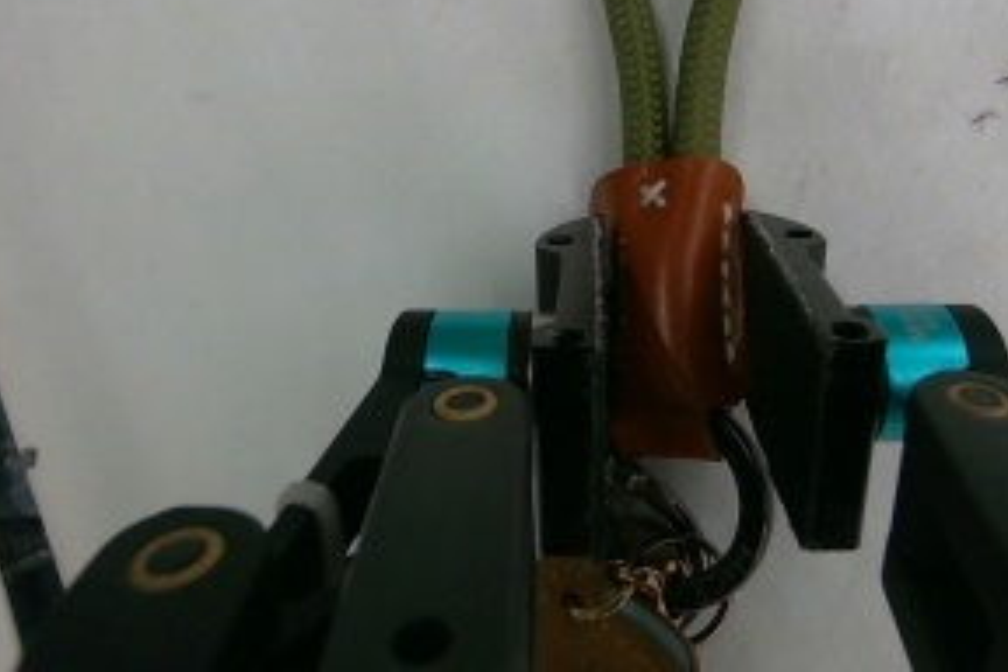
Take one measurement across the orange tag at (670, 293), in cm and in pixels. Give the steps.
Real size ≈ 3.6 cm
Edge pixels: (665, 162), (677, 456)
Size in the image = √((677 - 665)² + (456 - 162)²) = 294 px
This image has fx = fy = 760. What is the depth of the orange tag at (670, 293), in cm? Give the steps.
Distance from the camera = focal length × real size / size in the image = 760 × 3.6 / 294 = 9.3 cm
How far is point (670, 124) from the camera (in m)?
0.106
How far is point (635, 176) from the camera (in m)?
0.095
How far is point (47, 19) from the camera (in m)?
0.128
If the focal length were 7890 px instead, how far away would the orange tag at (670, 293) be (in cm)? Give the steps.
Distance from the camera = focal length × real size / size in the image = 7890 × 3.6 / 294 = 96.6 cm
